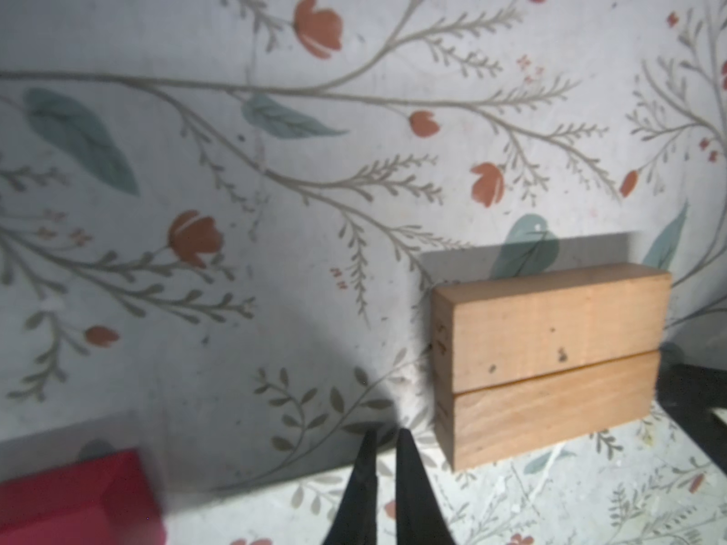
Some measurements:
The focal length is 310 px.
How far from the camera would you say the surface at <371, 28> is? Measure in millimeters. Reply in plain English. It's roughly 72 mm from the lens.
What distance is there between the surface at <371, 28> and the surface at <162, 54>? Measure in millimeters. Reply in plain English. About 45 mm, straight-line.
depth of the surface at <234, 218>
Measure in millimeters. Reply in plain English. Looks like 76 mm.
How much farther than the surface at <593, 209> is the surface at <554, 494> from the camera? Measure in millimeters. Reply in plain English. Close to 26 mm.
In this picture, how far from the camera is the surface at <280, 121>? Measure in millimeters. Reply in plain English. It's 73 mm away.
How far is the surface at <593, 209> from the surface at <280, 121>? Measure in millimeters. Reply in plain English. 97 mm
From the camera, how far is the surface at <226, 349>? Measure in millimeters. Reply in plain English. 83 mm.
